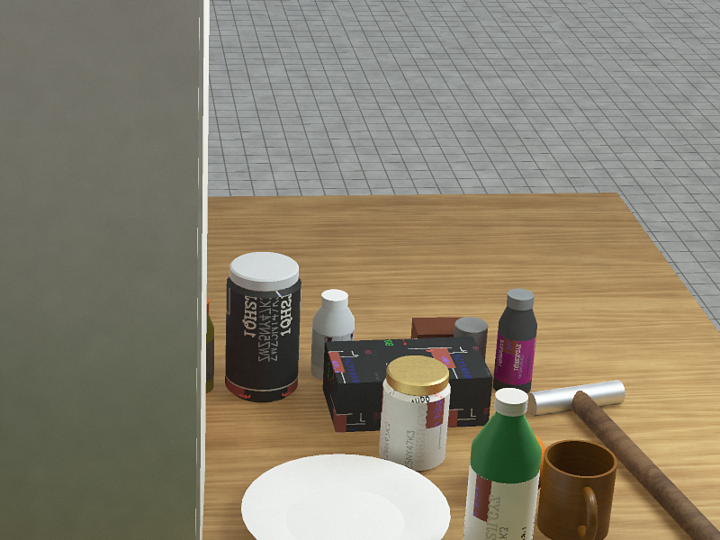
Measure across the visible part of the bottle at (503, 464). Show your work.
True span ≈ 6.4 cm
Opposite edges: (469, 462), (539, 468)
Span in the image = sqrt((539 - 469)^2 + (468 - 462)^2) = 70 px
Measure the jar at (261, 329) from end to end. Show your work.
True span ≈ 16.5 cm
Opposite edges: (259, 401), (265, 252)
Span in the image = sqrt((265 - 259)^2 + (401 - 252)^2) = 149 px
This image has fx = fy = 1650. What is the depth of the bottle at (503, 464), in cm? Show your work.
Distance = focal length * true span / span in the image = 1650 * 6.4 / 70 = 150.9 cm
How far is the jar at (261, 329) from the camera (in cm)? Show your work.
Distance = focal length * true span / span in the image = 1650 * 16.5 / 149 = 182.7 cm
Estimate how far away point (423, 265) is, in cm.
219.3
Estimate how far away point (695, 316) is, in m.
2.09
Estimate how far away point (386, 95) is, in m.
4.75
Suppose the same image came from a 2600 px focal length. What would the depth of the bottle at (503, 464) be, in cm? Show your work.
Distance = focal length * true span / span in the image = 2600 * 6.4 / 70 = 237.7 cm
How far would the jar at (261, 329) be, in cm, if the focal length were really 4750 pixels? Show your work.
Distance = focal length * true span / span in the image = 4750 * 16.5 / 149 = 526.0 cm
